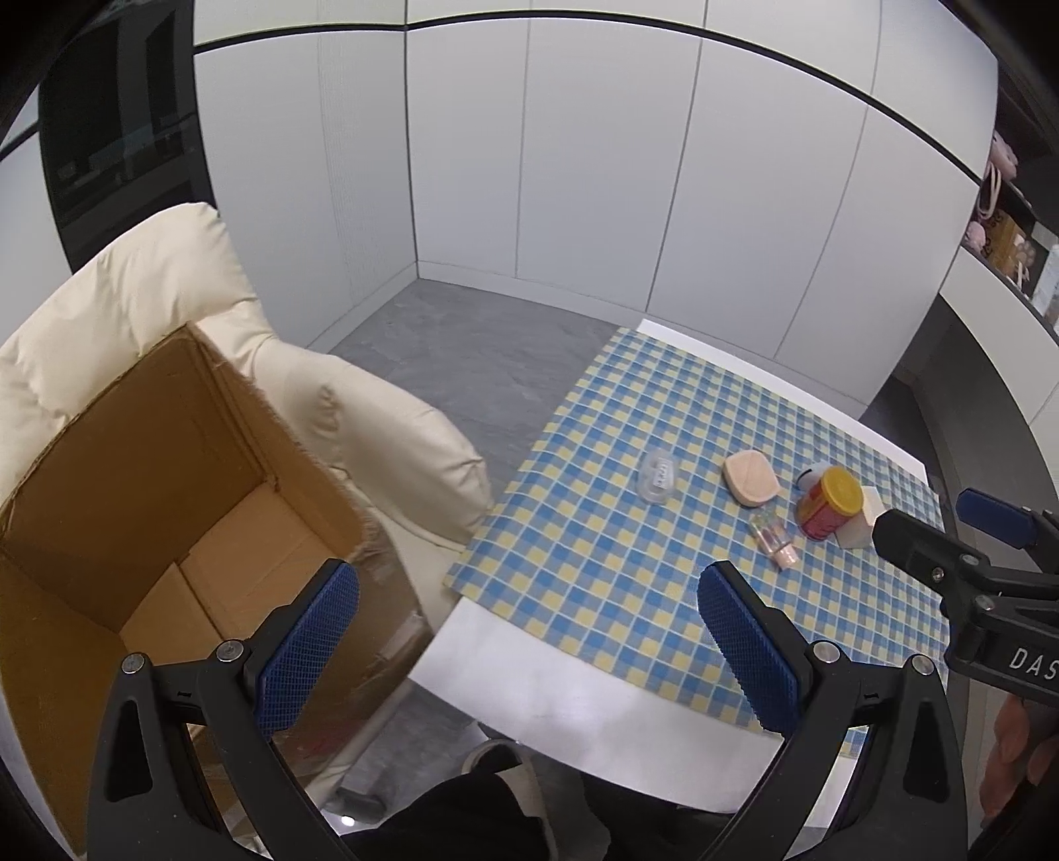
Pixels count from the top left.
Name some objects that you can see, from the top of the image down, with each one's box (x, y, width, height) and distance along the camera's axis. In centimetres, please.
- blue checkered tablecloth: [449, 329, 498, 402], 32.9 cm
- clear plastic container: [637, 447, 41, 56], 36.9 cm
- red jar with yellow lid: [796, 466, 68, 74], 30.3 cm
- white box: [835, 487, 53, 62], 31.1 cm

